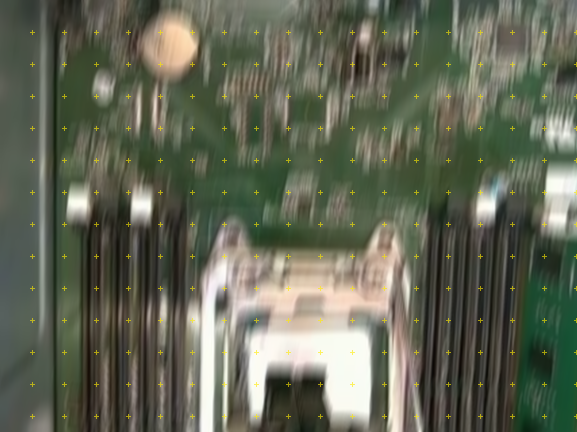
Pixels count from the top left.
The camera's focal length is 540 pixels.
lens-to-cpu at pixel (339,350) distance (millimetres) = 193
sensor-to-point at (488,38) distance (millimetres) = 194
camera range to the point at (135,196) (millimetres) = 171
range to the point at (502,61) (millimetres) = 195
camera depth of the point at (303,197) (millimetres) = 194
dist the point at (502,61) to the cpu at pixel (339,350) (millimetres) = 120
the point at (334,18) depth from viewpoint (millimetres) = 189
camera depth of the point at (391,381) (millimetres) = 202
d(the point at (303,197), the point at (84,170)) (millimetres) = 79
